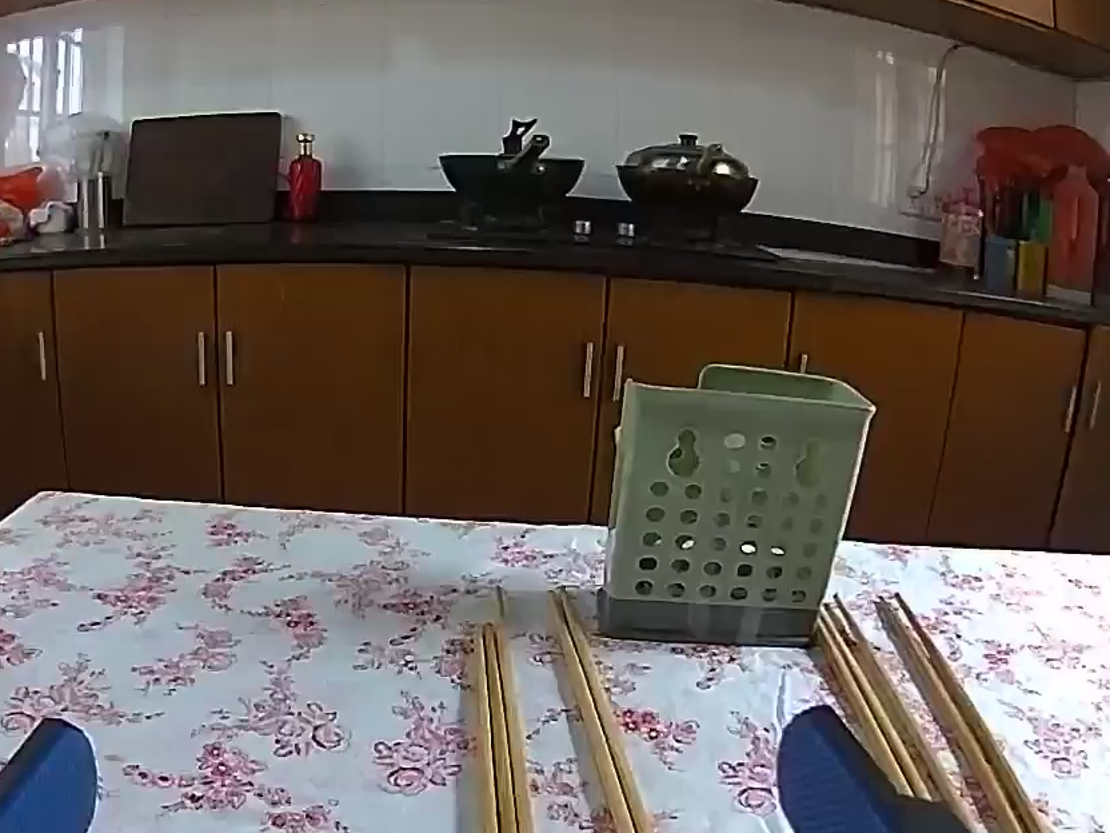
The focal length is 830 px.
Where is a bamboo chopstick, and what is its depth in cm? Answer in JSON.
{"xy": [480, 692], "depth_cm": 37.6}
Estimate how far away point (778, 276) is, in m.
1.460
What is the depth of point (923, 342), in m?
1.472
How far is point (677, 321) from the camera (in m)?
1.503
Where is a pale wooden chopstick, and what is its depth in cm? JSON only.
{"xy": [970, 716], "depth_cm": 34.9}
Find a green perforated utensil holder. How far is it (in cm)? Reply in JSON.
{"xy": [733, 487], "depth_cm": 40.1}
